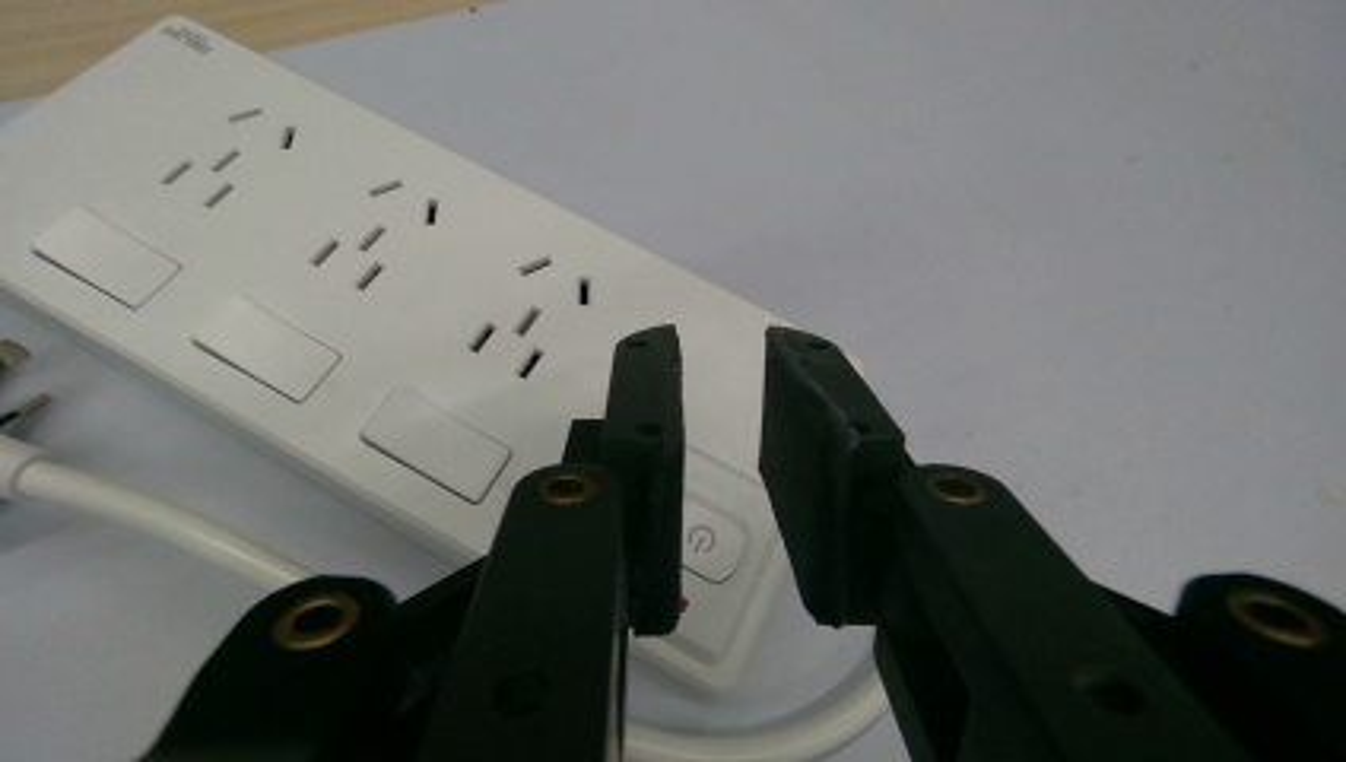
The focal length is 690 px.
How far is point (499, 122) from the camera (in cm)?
21.7
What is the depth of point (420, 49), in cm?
22.8
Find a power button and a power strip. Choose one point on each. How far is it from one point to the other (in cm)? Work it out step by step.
Power button: pixel (712, 534), depth ≈ 14.2 cm
Power strip: pixel (363, 296), depth ≈ 15.9 cm
Gap in the image plane ≈ 9.5 cm
Depth gap = 15.9 - 14.2 = 1.7 cm
Total distance = √(gap in the image plane² + depth gap²) = √(9.5² + 1.7²) = 9.7 cm
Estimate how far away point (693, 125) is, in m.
0.227
